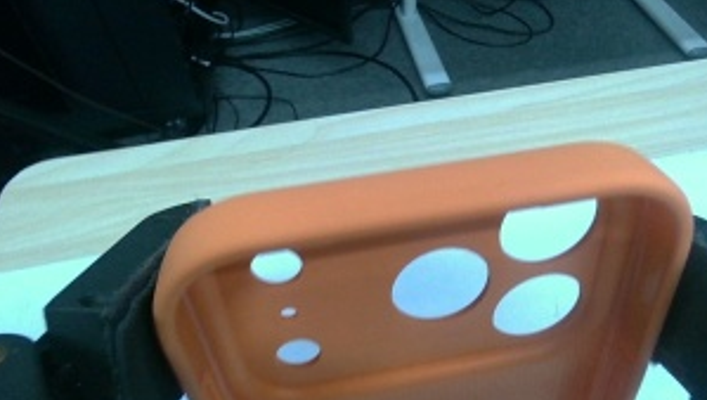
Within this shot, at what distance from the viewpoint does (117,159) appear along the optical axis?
12.93 inches

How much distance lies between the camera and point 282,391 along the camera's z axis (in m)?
0.087

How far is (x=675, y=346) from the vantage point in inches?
3.15

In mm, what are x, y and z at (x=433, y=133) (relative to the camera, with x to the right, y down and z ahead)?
(51, -42, 323)

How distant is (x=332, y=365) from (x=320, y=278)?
0.020m

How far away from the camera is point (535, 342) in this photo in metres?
0.087

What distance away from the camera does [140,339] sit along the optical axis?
0.069 m

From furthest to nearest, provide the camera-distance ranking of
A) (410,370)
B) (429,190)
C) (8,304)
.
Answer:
(8,304)
(410,370)
(429,190)

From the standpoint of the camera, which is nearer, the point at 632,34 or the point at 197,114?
the point at 197,114

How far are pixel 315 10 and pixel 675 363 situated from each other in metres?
1.335

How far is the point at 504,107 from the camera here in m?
0.333

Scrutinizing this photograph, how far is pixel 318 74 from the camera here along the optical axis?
4.665 ft

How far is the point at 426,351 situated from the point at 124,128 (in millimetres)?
1285

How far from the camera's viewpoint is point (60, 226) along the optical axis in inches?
11.64

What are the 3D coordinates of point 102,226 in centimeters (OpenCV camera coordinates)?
(-14.0, 1.5, 29.3)

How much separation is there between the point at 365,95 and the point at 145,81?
0.534m

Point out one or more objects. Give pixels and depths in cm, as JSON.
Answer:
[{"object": "orange phone case", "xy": [429, 327], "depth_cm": 8.3}]

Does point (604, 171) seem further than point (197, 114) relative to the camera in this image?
No
